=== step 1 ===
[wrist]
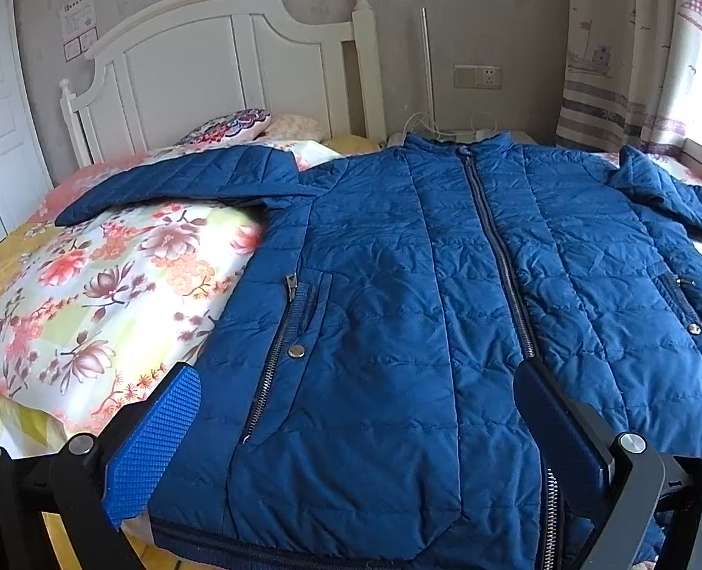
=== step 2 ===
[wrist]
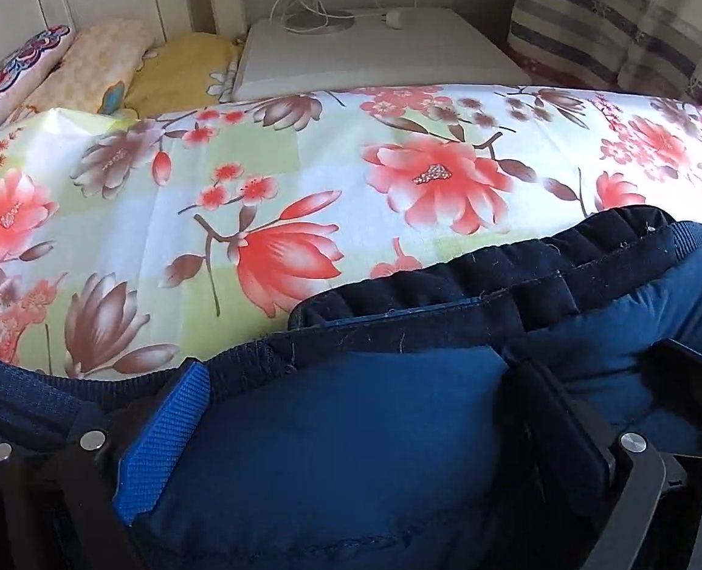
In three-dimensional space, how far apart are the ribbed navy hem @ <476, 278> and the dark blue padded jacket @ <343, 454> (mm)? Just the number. 81
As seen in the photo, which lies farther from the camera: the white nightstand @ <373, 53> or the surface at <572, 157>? white nightstand @ <373, 53>
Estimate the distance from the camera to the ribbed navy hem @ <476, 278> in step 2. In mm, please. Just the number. 135
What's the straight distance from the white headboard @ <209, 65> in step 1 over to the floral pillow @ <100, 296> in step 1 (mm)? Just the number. 1221
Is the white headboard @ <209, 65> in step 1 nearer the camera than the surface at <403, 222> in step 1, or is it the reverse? surface at <403, 222> in step 1
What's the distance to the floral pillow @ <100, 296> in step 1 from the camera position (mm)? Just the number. 336
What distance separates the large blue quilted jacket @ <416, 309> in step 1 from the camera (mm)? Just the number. 289
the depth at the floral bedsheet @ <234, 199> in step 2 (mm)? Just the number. 184
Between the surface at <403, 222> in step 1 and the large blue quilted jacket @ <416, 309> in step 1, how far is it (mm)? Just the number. 163
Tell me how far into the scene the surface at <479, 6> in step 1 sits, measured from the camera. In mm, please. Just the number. 956
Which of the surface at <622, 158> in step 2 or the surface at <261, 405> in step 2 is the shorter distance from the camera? surface at <261, 405> in step 2
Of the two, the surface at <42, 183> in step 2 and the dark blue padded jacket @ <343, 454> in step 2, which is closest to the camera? dark blue padded jacket @ <343, 454> in step 2
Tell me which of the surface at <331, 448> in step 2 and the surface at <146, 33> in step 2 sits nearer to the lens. surface at <331, 448> in step 2
